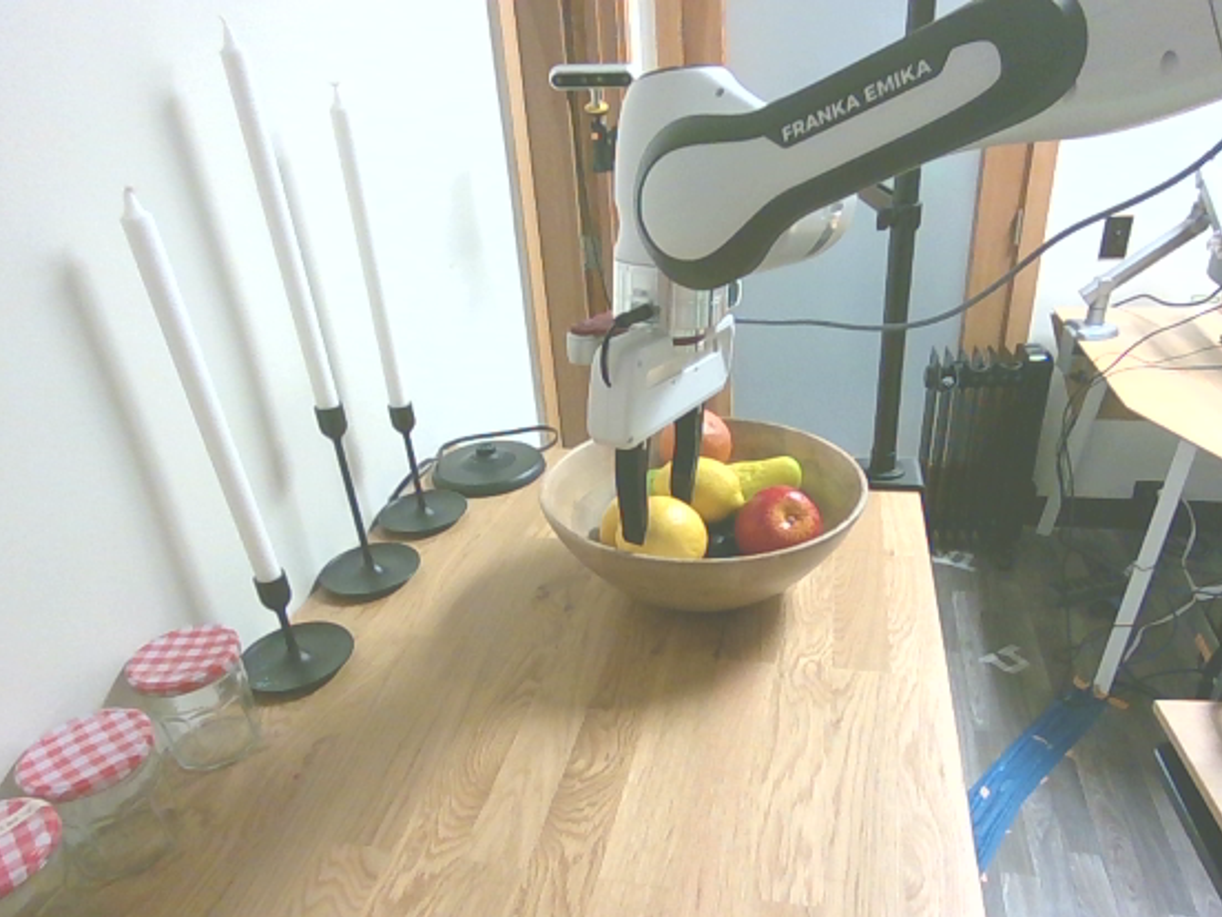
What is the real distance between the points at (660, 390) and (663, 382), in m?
0.007
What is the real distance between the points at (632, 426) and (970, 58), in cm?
30.7
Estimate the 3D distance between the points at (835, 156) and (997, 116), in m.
0.080
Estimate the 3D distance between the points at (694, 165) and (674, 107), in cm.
12.0
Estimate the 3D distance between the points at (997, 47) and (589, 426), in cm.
34.1
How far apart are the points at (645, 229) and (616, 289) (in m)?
0.136
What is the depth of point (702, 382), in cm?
74.3
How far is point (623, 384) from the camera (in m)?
0.624
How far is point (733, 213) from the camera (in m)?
0.502
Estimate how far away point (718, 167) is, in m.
0.497
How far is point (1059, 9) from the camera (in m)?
0.412
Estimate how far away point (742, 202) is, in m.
0.498
